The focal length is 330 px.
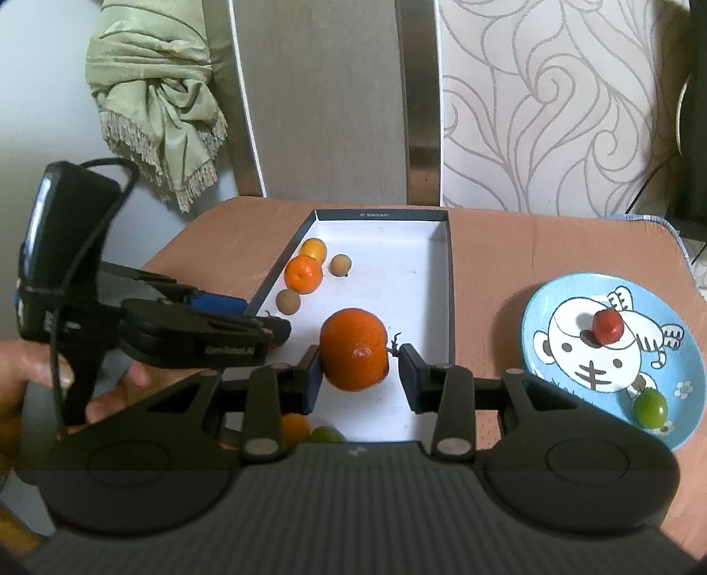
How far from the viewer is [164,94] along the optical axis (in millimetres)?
425

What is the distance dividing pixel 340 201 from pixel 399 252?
24.1 cm

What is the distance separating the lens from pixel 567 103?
0.42 metres

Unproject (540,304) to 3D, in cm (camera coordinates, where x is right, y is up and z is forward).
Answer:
(16.4, -2.9, 26.4)

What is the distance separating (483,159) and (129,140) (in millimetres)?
592

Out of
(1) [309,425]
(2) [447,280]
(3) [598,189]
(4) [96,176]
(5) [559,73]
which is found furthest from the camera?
(3) [598,189]

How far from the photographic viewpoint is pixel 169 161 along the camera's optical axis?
473 mm

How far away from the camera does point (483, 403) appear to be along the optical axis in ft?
0.29

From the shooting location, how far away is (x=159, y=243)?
64.0cm

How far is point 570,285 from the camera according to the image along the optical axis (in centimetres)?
27.7

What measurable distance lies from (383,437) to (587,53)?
0.62m

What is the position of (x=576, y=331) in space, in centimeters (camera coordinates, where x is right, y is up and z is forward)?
(20.6, -5.6, 25.7)

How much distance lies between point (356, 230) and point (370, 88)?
23.6 cm

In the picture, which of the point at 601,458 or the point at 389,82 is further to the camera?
the point at 389,82

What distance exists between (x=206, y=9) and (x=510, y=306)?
65.6 centimetres

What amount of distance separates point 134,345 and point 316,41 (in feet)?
1.64

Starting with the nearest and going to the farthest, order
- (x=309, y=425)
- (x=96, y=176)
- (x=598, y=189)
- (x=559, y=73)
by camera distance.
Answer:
1. (x=96, y=176)
2. (x=309, y=425)
3. (x=559, y=73)
4. (x=598, y=189)

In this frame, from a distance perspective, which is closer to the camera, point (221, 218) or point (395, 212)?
point (395, 212)

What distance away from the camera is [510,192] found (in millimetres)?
549

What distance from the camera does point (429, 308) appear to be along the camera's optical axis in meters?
0.31

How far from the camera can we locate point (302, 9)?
0.39m

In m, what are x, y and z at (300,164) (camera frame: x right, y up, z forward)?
(-0.105, 0.195, 0.562)

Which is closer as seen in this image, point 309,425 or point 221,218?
point 309,425
